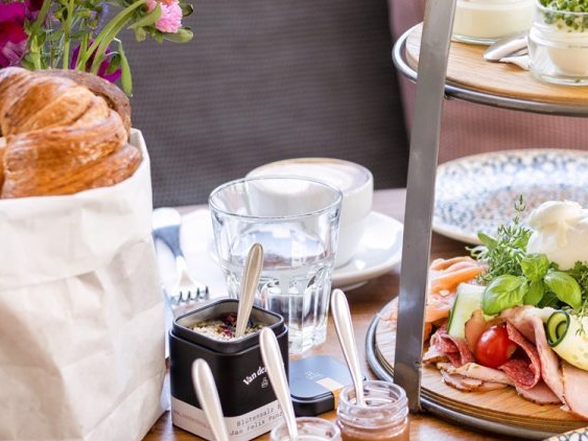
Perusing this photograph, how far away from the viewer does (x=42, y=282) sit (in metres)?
1.11

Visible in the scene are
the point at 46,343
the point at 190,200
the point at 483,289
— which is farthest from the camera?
the point at 190,200

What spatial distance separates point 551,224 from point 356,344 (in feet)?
0.73

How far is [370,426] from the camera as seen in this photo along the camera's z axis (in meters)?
1.18

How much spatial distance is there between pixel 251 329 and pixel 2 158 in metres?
0.25

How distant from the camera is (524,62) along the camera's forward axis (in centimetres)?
126

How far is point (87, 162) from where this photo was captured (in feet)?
3.80

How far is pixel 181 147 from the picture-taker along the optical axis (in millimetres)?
2162

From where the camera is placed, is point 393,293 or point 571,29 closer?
point 571,29

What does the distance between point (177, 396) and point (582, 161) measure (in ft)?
2.23

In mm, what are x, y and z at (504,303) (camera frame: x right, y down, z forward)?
(188, 75, 1287)

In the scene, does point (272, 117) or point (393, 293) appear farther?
point (272, 117)

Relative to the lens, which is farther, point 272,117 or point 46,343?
point 272,117

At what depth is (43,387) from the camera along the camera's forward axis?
3.76ft

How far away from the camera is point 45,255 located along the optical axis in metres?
1.11

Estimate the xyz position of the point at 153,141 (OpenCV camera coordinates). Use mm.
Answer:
(-206, -117, 2160)

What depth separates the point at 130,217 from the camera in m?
1.15

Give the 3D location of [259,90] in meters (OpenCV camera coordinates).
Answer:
(-0.05, -0.20, 2.19)

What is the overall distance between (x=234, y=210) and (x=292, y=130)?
30.7 inches

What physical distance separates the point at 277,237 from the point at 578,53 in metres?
0.33

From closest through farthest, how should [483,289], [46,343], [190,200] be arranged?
[46,343] → [483,289] → [190,200]

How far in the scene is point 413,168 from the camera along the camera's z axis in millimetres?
1183

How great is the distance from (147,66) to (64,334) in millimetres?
1071
